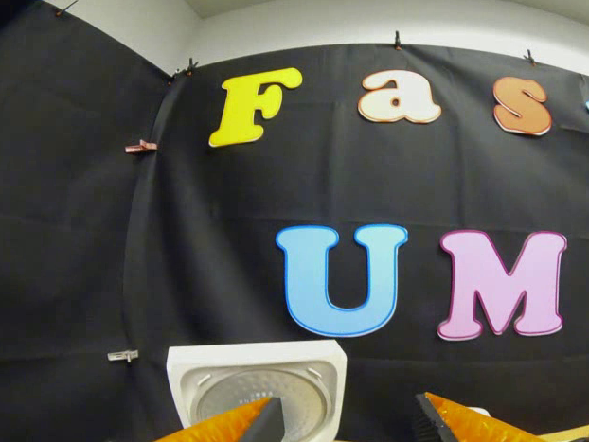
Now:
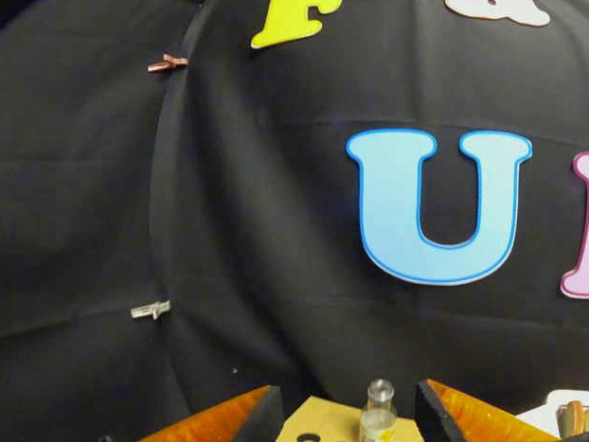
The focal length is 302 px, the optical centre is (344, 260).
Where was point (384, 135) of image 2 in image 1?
[302, 231]
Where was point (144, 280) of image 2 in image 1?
[118, 332]
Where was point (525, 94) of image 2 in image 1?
[407, 191]
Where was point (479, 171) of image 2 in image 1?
[368, 255]
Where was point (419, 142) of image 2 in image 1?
[327, 235]
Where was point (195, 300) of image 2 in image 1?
[158, 351]
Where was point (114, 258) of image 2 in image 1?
[95, 311]
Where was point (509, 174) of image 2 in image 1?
[390, 256]
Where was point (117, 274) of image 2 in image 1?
[97, 324]
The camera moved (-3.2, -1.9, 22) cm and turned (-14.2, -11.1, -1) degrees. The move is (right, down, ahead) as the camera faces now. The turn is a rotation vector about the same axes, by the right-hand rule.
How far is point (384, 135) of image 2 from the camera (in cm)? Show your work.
Same point in image 1: (302, 231)
Lens distortion: too large to triangulate
Estimated depth ≈ 49.7 cm
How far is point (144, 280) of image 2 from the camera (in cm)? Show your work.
Same point in image 1: (118, 332)
Lens distortion: too large to triangulate
Estimated depth ≈ 64.1 cm
